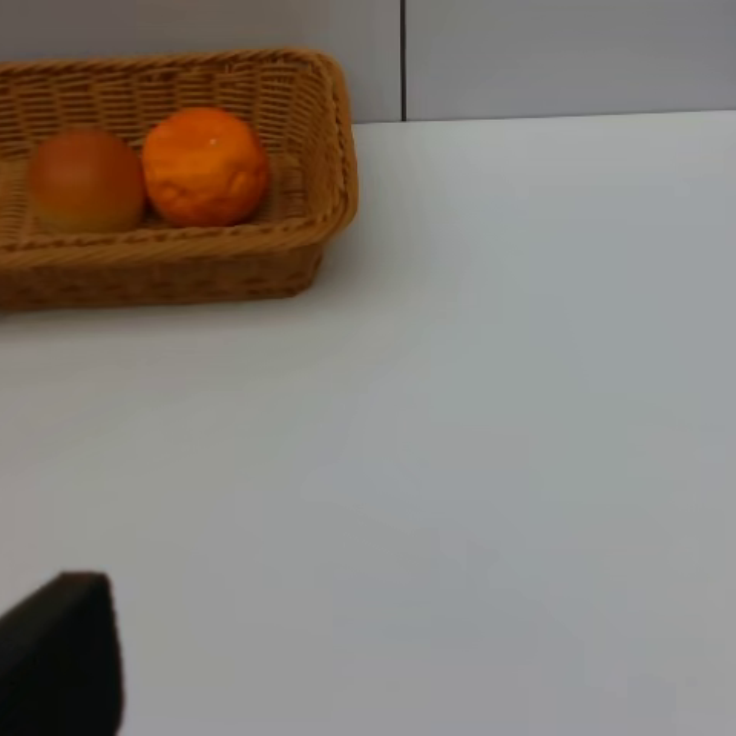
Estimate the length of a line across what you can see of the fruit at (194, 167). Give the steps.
True size ≈ 6.8 cm
Endpoints: (144, 167), (267, 167)
Apparent size = 267 - 144 = 123 px
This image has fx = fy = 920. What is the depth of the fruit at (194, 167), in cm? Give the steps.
Distance = focal length · true size / apparent size = 920 · 6.8 / 123 = 50.9 cm
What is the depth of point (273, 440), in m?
0.464
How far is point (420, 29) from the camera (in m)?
0.601
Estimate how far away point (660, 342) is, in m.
0.507
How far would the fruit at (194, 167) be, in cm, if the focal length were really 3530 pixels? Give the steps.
Distance = focal length · true size / apparent size = 3530 · 6.8 / 123 = 195.2 cm
